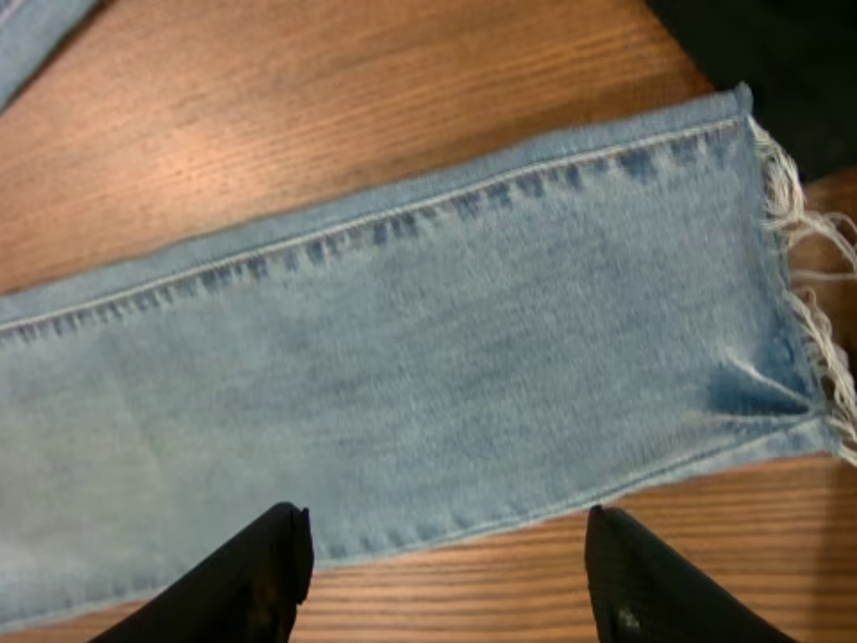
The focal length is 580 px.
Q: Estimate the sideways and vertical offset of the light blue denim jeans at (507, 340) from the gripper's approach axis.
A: The alignment correction needed for the light blue denim jeans at (507, 340) in the gripper's own frame is 0.022 metres right and 0.027 metres down.
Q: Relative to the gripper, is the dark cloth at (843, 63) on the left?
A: No.
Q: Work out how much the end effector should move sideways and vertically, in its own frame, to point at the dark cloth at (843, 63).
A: To line the gripper up with the dark cloth at (843, 63) in its own frame, it should move 0.108 metres right and 0.070 metres up.
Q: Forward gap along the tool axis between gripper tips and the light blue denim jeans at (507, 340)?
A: Approximately 0.124 metres.
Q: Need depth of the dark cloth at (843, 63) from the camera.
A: Maybe 0.158 metres.
